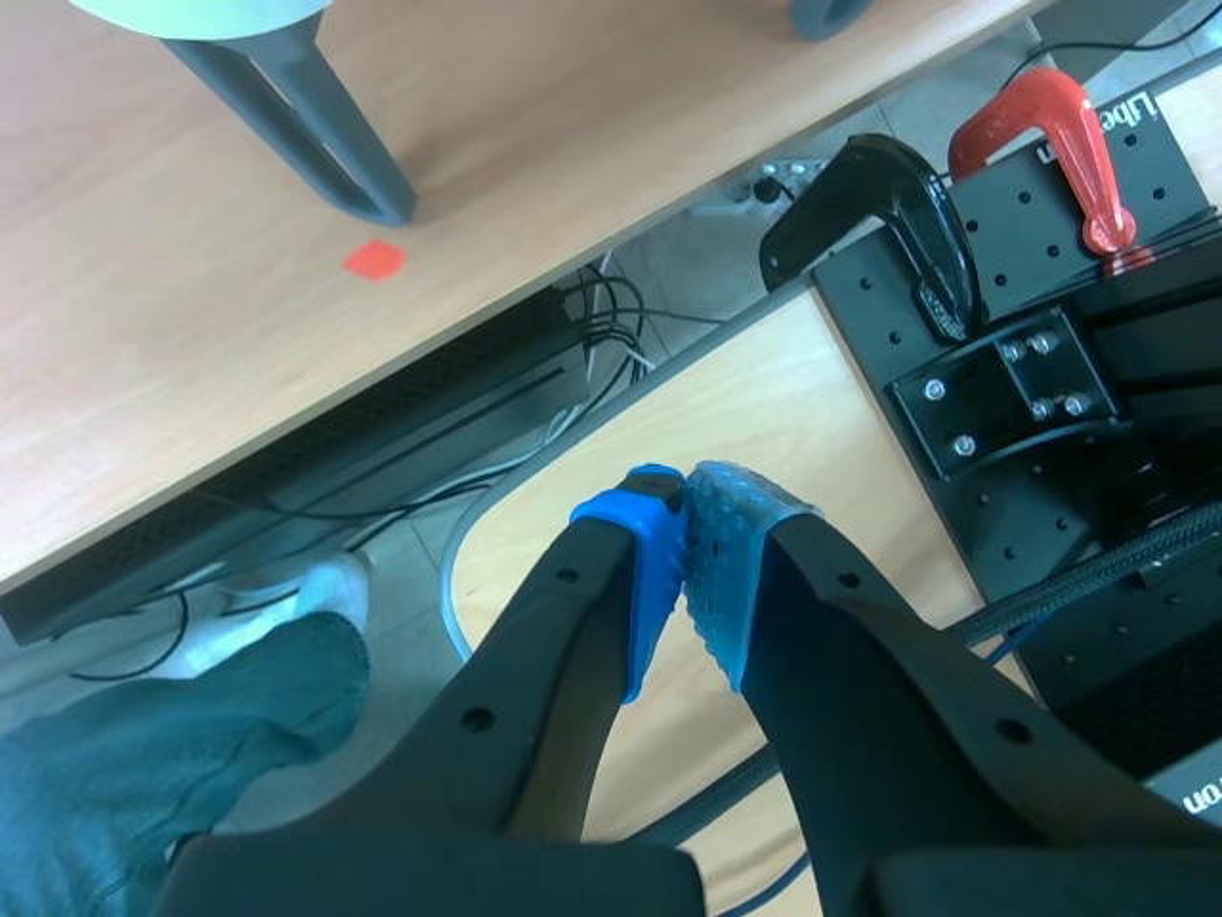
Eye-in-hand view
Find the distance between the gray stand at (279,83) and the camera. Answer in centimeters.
Relative to the camera, the gray stand at (279,83) sits at a depth of 22.5 cm.
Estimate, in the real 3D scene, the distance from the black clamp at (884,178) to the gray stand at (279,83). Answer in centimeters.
Taking depth into account, the black clamp at (884,178) and the gray stand at (279,83) are 26.5 cm apart.
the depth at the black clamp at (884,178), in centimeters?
Relative to the camera, the black clamp at (884,178) sits at a depth of 35.5 cm.
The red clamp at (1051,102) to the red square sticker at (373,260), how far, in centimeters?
The red clamp at (1051,102) and the red square sticker at (373,260) are 33.9 cm apart.
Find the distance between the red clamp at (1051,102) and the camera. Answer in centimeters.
The red clamp at (1051,102) sits 35.4 cm from the camera.
